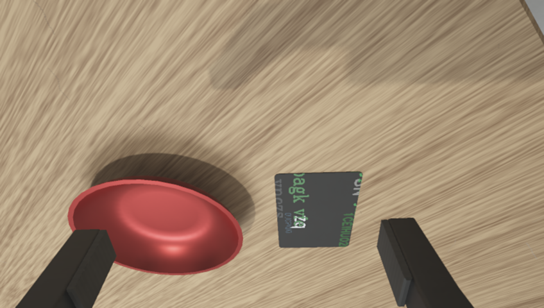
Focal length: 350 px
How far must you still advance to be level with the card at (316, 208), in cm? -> 10.6 cm
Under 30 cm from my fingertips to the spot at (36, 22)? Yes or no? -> yes
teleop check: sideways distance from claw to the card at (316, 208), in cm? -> 3.9 cm right
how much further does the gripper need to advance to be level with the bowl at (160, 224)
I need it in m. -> 0.109 m
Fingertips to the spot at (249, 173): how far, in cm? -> 11.2 cm
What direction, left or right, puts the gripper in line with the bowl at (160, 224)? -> left
